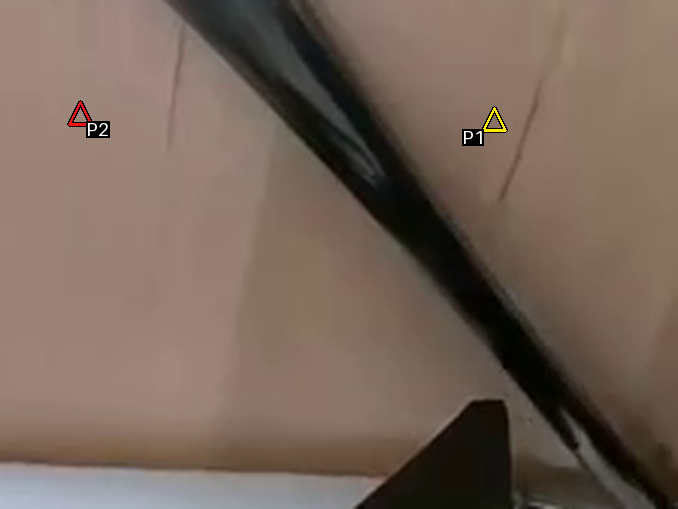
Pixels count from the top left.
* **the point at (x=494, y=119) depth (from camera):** 10 centimetres.
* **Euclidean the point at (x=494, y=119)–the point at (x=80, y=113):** 4 centimetres.
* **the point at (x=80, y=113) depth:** 11 centimetres.
